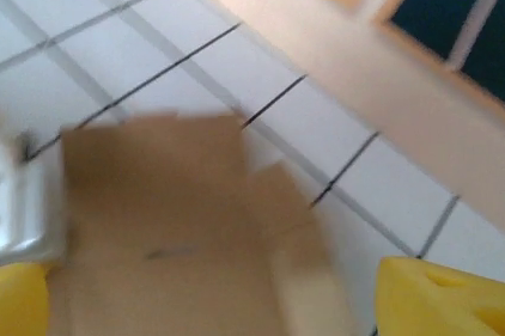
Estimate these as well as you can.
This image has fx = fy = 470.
Along the tool axis, the brown cardboard paper box at (196, 285) sits beyond the tool tip by 7.7 in.
